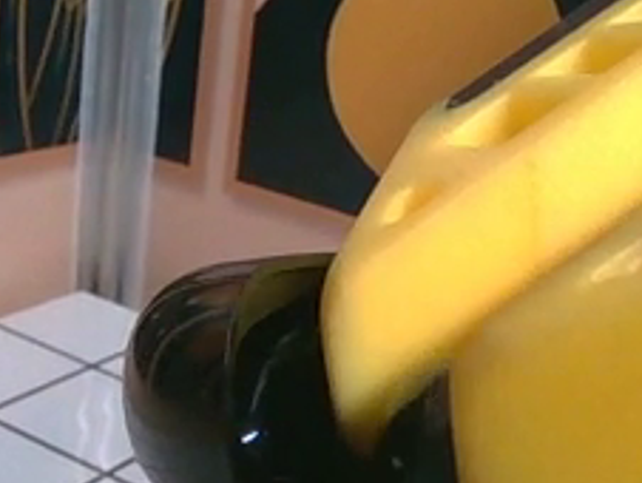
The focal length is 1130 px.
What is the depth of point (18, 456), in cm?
65.3
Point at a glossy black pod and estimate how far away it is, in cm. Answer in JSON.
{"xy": [225, 382], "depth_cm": 7.3}
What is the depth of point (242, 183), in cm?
85.9
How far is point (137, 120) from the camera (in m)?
0.865
